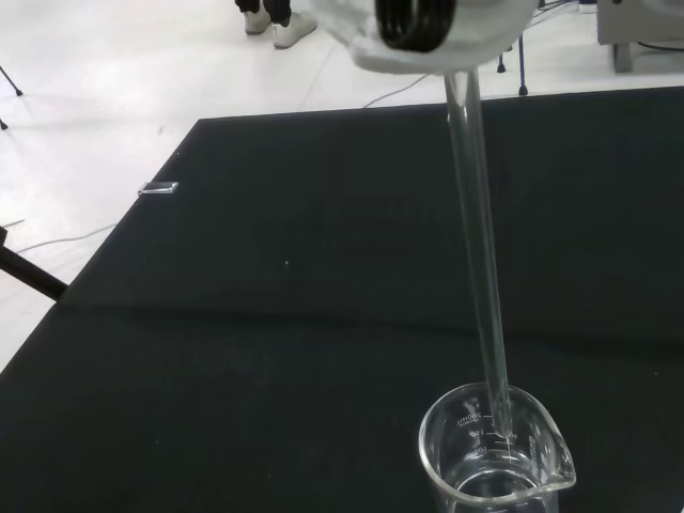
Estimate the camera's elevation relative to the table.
15.2 inches.
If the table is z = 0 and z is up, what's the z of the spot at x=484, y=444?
1.9 inches.
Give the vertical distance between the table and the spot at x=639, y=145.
0.0 inches.
